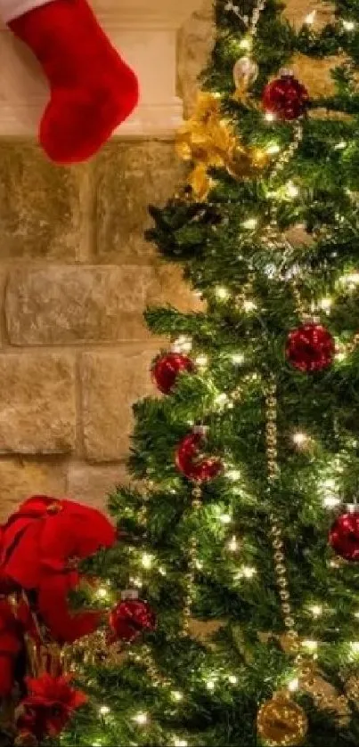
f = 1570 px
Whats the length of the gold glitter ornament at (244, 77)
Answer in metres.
roughly 0.066 m
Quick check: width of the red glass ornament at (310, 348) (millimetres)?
roughly 63 mm
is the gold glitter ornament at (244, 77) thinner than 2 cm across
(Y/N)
N
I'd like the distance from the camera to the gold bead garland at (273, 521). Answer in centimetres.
roughly 212.5 cm
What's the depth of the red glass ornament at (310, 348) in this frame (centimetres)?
roughly 201.2 cm
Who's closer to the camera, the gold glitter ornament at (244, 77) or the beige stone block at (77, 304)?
the gold glitter ornament
